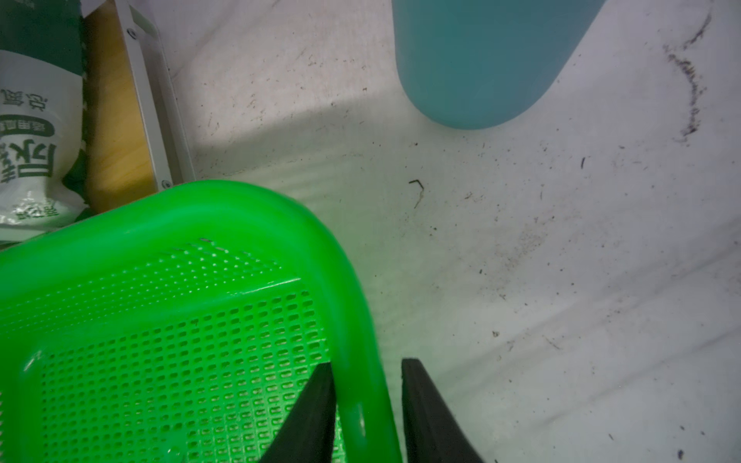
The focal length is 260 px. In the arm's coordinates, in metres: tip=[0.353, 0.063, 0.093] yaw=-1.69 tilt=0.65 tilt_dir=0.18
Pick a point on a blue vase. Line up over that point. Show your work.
Blue vase: pixel (481, 59)
Spot straight below the gripper: (367, 374)
Gap right in the picture ~ 0.047 m
Gap up in the picture ~ 0.118 m
Picture right, in the arm's axes = (cos(yaw), sin(yaw)) = (cos(-1.69), sin(-1.69)) = (-0.119, -0.993)
Picture up, in the arm's axes = (-sin(yaw), cos(yaw)) = (0.993, -0.119)
Move = gap right * picture right + gap up * picture up = 0.047 * (-0.119, -0.993) + 0.118 * (0.993, -0.119) = (0.112, -0.061) m
Target = tip + move = (0.353, 0.063) + (0.112, -0.061) = (0.465, 0.002) m
Distance to move = sqrt(0.112**2 + (-0.061)**2) = 0.128 m
Lined up already (within 0.02 m)? 0.128 >= 0.02, so no
